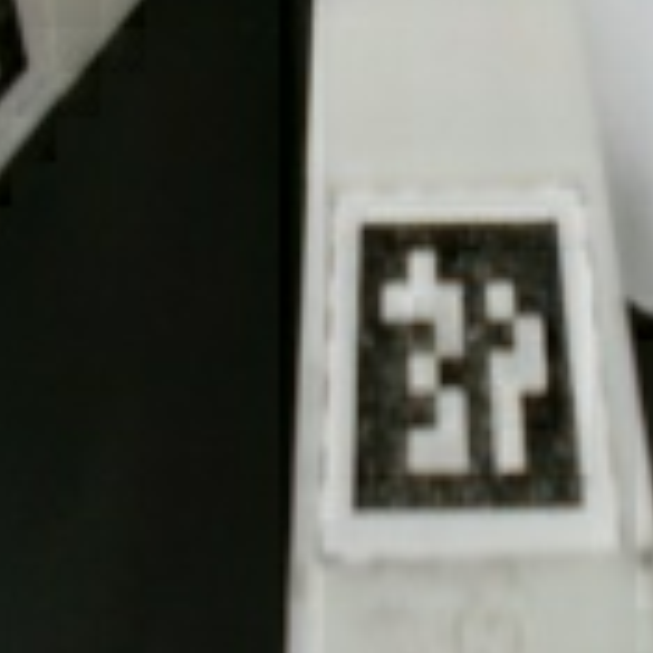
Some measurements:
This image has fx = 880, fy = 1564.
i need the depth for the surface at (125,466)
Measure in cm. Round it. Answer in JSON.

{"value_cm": 12}

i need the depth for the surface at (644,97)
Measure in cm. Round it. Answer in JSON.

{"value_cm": 14}

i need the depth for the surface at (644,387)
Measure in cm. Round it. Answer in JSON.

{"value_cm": 12}

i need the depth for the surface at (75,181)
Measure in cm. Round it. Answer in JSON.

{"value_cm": 14}

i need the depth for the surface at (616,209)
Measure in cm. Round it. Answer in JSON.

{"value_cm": 13}

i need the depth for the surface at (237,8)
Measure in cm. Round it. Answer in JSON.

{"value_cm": 16}

